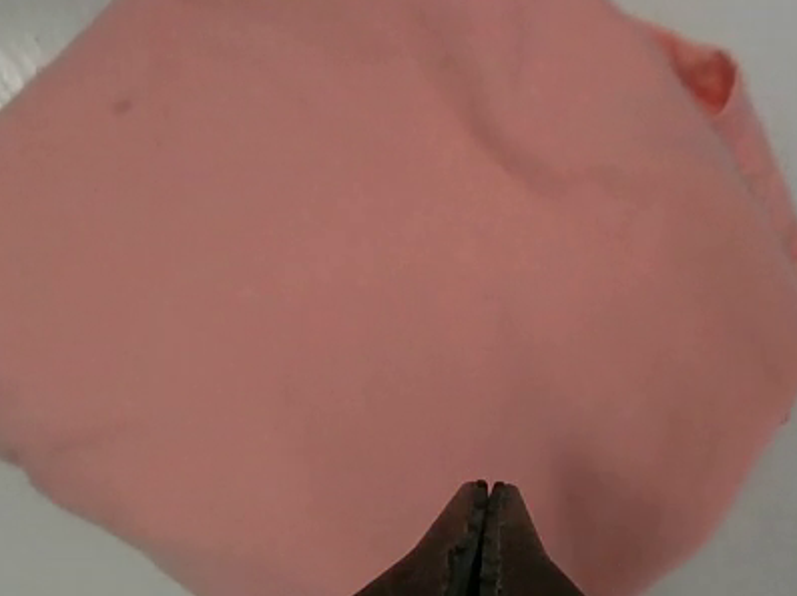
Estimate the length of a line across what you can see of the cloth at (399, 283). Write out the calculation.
Real span ≈ 24.6 cm
Edge pixels: (63, 56), (728, 506)
Apparent span = √((728 − 63)² + (506 − 56)²) = 803 px
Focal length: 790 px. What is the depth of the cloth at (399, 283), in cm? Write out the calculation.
Distance from the camera = focal length × real span ÷ apparent span = 790 × 24.6 ÷ 803 = 24.2 cm
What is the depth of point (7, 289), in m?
0.220
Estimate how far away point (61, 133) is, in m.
0.216
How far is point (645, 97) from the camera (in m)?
0.229
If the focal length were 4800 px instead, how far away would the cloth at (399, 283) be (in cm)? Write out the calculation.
Distance from the camera = focal length × real span ÷ apparent span = 4800 × 24.6 ÷ 803 = 147.0 cm
